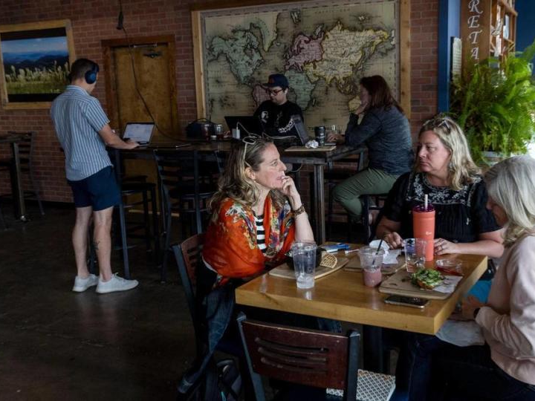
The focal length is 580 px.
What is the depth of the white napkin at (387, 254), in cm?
229.3
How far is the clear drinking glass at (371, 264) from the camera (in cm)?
196.6
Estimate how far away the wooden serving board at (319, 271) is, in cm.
212.1
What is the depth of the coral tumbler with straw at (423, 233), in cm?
223.8
